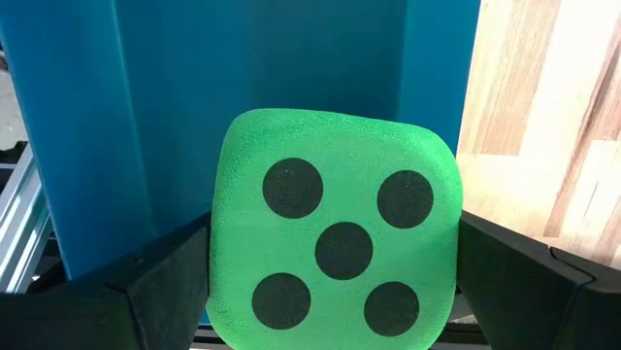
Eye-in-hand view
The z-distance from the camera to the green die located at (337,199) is 9 cm.
